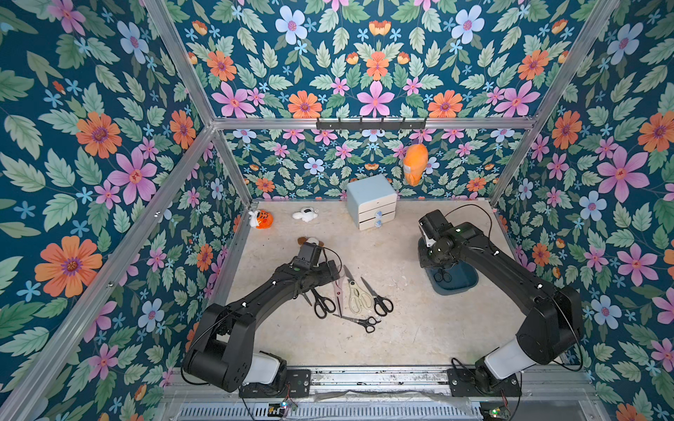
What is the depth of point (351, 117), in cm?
95.0
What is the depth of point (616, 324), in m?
0.682
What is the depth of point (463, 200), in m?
1.242
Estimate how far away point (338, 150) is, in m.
1.061
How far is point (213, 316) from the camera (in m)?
0.446
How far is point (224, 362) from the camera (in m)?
0.426
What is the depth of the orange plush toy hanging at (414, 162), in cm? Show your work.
True size ≈ 14.8 cm
Opposite edges: (406, 180), (423, 145)
Size in the image = √((423 − 406)² + (180 − 145)²) = 39 px
Focal length ≈ 260 px
Distance from the camera = focal length × true size ÷ size in the image = 260 × 14.8 ÷ 39 = 98.7 cm
